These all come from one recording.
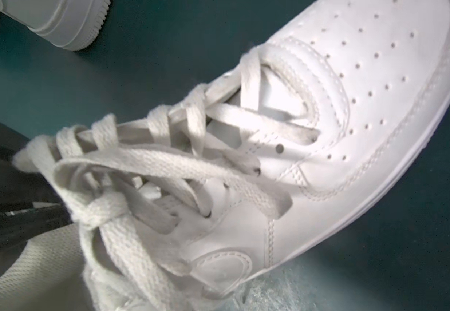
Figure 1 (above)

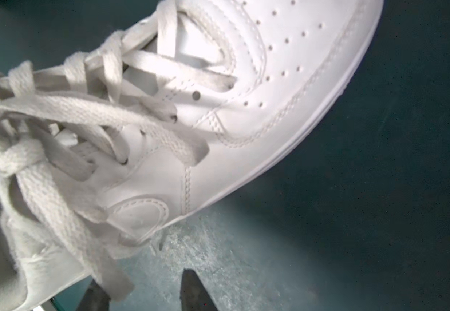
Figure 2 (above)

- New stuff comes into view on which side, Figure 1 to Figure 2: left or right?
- Right.
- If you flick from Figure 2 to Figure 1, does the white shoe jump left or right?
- Right.
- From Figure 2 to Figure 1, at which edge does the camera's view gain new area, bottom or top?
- Top.
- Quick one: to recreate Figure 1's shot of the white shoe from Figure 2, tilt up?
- Yes.
